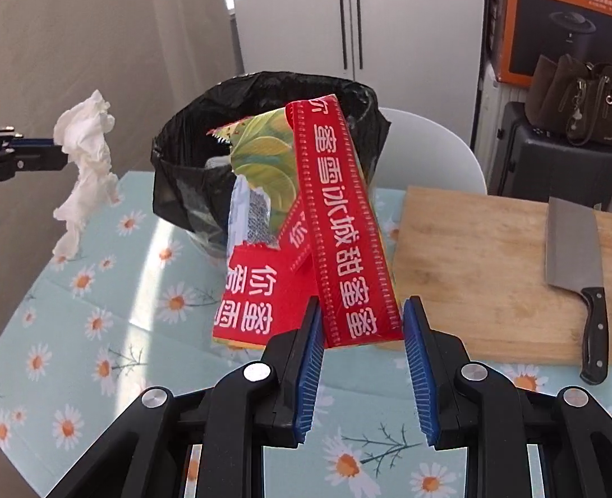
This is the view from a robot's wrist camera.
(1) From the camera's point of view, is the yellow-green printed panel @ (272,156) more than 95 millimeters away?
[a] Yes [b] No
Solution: a
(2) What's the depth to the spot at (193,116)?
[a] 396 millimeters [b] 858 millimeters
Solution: a
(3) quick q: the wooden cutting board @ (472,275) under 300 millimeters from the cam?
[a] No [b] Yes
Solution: a
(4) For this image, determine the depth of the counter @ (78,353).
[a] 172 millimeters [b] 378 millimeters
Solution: b
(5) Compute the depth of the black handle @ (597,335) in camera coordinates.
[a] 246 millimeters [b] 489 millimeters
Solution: a
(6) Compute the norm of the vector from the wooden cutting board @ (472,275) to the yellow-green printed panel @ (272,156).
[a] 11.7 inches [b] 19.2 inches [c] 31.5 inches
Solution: a
